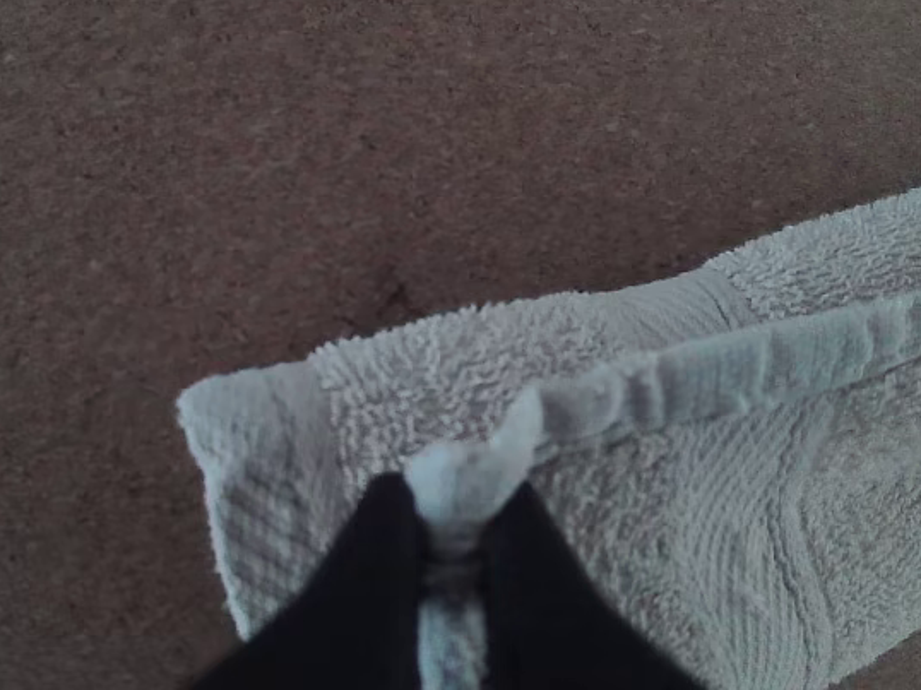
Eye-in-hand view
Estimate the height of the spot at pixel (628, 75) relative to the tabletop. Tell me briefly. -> Relative to the tabletop, the height of the spot at pixel (628, 75) is 0 millimeters.
